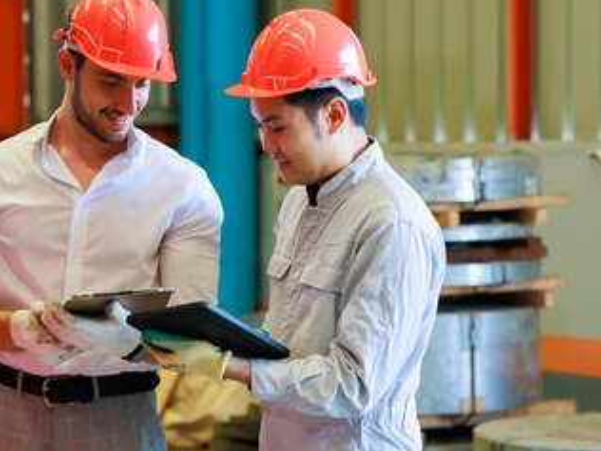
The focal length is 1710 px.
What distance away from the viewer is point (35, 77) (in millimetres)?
11500

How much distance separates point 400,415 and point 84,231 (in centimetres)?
91

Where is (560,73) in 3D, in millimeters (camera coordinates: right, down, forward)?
(1497, -878, 9884)

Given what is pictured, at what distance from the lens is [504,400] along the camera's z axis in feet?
25.5

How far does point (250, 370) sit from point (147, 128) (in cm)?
802

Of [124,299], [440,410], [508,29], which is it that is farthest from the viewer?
[508,29]

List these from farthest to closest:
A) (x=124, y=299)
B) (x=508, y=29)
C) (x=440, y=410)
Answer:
(x=508, y=29) > (x=440, y=410) > (x=124, y=299)

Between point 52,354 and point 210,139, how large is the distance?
745 cm

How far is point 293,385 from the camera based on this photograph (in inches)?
139

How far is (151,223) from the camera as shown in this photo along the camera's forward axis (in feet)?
13.5

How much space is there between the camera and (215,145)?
36.6 feet

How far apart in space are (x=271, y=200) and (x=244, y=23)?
3.90 ft

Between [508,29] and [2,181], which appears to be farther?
[508,29]

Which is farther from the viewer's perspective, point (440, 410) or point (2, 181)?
point (440, 410)

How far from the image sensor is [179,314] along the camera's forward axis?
3.47m

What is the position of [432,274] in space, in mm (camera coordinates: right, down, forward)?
(290, 109, 3752)

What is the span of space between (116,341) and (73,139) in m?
0.72

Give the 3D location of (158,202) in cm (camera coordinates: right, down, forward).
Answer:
(-34, -6, 413)

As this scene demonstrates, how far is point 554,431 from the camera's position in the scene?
7.12m

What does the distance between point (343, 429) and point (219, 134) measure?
758 cm

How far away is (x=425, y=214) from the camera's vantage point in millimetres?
3756

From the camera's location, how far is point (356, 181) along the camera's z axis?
3770 millimetres
